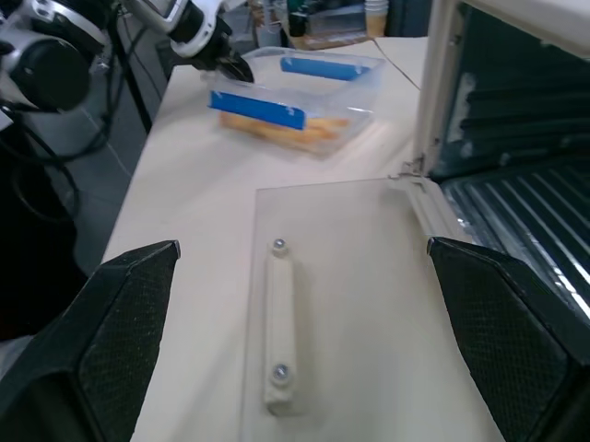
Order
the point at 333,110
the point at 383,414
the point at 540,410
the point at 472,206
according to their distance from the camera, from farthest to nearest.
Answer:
the point at 333,110
the point at 472,206
the point at 383,414
the point at 540,410

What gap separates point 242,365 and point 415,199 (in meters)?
0.182

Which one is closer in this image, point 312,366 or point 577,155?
point 312,366

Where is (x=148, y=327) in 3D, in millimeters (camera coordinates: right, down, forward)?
(-30, 23, 79)

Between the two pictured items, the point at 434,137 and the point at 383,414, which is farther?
the point at 434,137

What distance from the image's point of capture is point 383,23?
108.5 centimetres

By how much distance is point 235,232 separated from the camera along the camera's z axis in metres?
0.330

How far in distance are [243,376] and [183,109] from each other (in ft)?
1.386

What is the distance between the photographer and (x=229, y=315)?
0.865ft

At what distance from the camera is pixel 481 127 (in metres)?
0.285

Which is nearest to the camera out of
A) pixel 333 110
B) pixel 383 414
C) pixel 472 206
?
pixel 383 414

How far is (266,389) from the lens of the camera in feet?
0.672

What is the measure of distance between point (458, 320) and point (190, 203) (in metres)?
0.318

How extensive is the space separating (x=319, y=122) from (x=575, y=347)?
358 millimetres

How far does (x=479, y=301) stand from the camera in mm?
78

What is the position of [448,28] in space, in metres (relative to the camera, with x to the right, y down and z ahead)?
(0.106, -0.127, 0.238)

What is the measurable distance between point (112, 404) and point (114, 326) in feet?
0.043

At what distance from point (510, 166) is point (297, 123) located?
0.201 meters

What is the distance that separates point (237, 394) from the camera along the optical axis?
22.1 centimetres

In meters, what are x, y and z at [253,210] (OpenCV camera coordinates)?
(-0.034, -0.009, 0.352)

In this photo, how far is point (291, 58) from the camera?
493mm

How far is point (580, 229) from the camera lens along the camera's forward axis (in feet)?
0.839

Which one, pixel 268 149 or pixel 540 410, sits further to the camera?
pixel 268 149
